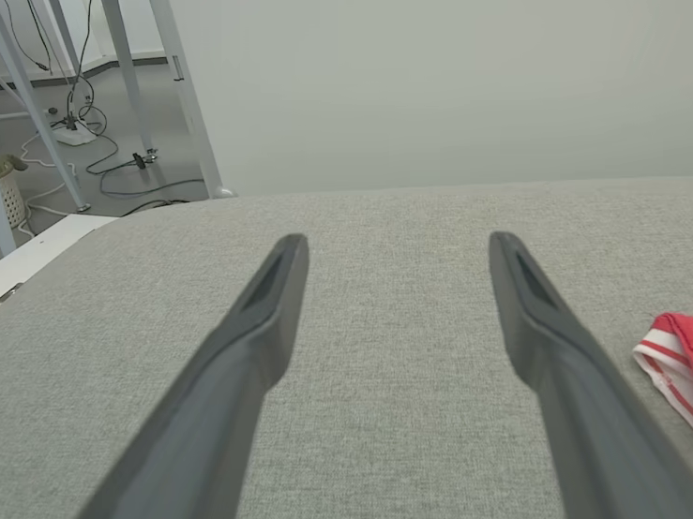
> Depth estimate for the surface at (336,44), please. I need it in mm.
586 millimetres
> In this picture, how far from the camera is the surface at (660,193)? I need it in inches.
14.8 inches
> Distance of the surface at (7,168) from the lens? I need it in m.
1.253 metres
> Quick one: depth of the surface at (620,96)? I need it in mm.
557 millimetres
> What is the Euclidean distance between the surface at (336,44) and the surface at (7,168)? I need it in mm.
1118 millimetres
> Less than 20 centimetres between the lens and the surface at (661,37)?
No
